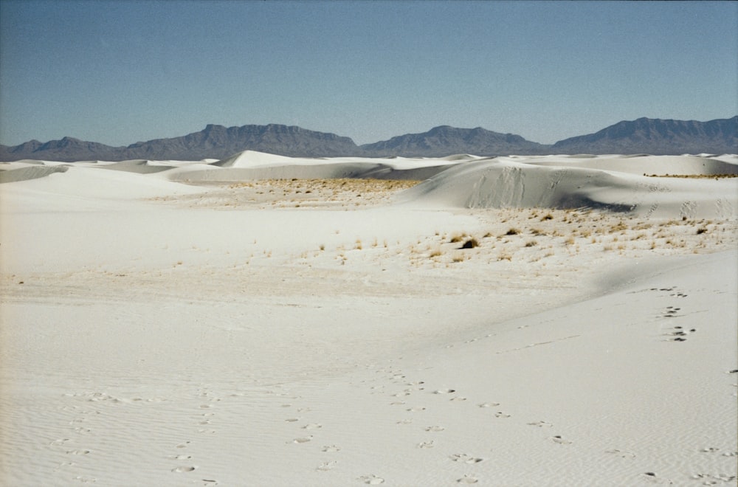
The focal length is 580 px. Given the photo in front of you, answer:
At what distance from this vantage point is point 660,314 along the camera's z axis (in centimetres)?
727

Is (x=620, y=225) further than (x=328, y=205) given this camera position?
No

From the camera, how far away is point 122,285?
40.5 ft

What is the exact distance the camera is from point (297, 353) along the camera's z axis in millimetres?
7742

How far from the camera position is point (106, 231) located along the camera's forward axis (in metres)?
19.0

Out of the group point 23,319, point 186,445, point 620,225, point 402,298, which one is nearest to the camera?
point 186,445

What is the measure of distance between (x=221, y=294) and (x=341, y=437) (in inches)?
302

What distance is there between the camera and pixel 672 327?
21.5 feet

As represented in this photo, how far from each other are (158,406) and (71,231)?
1558 cm

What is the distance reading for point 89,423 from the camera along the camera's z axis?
16.2 feet

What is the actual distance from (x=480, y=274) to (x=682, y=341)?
791 centimetres

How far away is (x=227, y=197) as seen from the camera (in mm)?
41438

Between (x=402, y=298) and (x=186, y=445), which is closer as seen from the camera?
(x=186, y=445)

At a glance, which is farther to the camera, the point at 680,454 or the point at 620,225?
the point at 620,225

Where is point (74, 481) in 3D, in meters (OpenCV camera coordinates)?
(-1.94, 1.56, 3.79)

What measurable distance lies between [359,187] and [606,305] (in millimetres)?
43114

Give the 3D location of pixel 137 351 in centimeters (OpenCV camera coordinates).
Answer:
(-310, 145, 773)

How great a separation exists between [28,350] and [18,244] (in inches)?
421

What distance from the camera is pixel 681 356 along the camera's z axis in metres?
5.45

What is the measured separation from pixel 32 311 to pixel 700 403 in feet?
32.7

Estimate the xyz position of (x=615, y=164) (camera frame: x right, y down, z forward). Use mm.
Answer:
(26878, -8638, 62875)

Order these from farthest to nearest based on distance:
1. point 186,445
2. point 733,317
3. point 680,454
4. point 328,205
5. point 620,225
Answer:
point 328,205, point 620,225, point 733,317, point 186,445, point 680,454

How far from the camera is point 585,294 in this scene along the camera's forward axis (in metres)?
11.5
